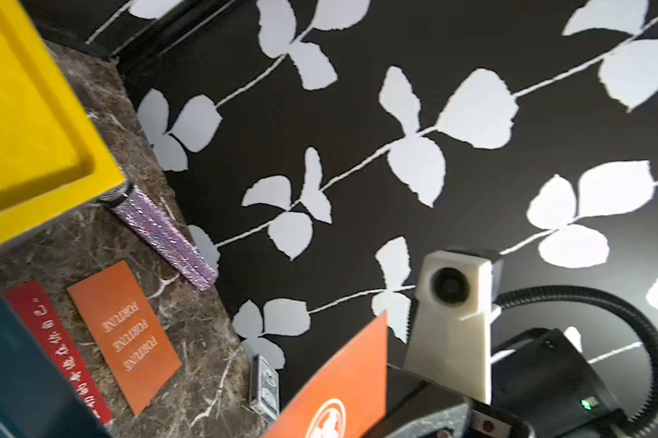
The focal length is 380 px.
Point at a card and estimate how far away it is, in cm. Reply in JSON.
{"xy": [110, 299], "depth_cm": 41.6}
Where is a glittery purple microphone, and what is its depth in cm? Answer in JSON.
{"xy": [128, 203], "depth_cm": 45.3}
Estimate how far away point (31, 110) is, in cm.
11.7
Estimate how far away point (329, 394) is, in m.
0.127
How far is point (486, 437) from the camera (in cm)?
19.2
